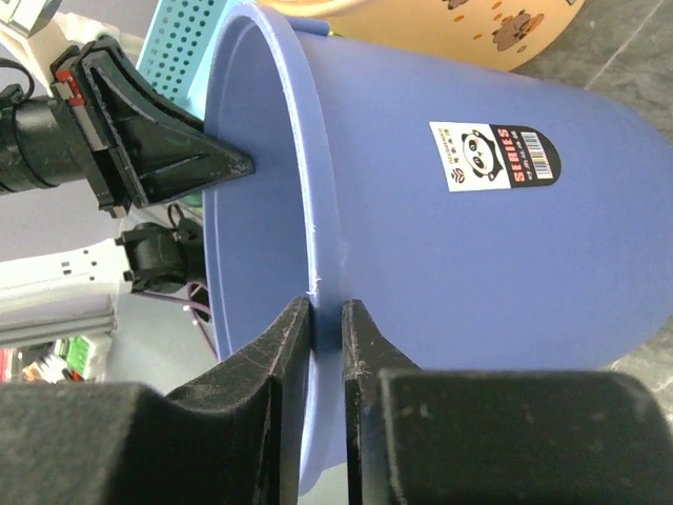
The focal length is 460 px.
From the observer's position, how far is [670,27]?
1.151 feet

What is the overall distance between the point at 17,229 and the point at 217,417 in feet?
2.915

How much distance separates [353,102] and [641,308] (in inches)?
7.78

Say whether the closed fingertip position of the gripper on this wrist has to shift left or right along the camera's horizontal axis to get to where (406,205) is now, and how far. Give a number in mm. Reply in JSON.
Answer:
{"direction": "right", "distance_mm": 27}

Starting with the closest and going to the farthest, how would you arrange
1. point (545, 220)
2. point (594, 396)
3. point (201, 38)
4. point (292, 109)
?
1. point (594, 396)
2. point (292, 109)
3. point (545, 220)
4. point (201, 38)

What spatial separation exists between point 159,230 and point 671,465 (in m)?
0.630

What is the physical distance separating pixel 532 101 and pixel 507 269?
0.096 metres

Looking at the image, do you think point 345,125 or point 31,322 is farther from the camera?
point 31,322

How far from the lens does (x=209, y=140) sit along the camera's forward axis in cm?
30.5

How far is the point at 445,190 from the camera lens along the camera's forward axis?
0.568 feet

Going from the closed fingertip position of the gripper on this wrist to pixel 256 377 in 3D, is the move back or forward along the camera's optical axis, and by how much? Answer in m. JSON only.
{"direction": "back", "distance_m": 0.067}

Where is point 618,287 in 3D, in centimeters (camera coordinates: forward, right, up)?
(22.5, 14.2, -1.8)

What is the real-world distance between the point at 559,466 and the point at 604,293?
0.734 feet

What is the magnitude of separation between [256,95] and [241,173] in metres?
0.055

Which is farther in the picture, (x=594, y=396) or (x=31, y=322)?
(x=31, y=322)

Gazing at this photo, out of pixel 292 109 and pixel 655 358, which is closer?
pixel 292 109

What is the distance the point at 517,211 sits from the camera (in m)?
0.189

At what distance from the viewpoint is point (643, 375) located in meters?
0.370

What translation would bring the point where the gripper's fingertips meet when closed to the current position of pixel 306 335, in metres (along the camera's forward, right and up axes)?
(-0.024, -0.006, -0.005)

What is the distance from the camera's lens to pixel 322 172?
0.471 feet

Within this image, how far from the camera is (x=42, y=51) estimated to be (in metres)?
0.253

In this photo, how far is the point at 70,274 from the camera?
21.58 inches

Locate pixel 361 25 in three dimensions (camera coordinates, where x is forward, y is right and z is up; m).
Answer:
(0.308, 0.017, 0.154)

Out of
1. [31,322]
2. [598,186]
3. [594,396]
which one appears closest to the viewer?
[594,396]

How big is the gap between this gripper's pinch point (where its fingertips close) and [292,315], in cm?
2.8

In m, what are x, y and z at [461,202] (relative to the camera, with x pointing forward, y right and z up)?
(0.176, 0.048, 0.019)

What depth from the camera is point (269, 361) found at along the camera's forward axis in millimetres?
91
